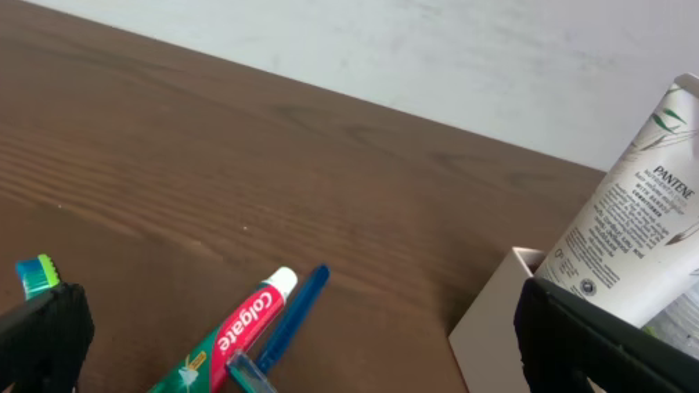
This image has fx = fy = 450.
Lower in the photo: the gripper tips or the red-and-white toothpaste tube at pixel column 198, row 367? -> the red-and-white toothpaste tube at pixel column 198, row 367
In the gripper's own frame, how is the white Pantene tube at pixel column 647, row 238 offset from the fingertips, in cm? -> 16.2 cm right, 5.5 cm down, 9.3 cm forward
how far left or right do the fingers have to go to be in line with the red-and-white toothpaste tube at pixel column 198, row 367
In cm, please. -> 4.9 cm left
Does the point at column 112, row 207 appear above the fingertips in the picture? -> yes
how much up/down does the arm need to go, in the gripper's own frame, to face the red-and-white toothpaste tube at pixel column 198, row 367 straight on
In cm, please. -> 13.7 cm down
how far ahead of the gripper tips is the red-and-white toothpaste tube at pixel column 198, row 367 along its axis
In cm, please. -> 8.9 cm
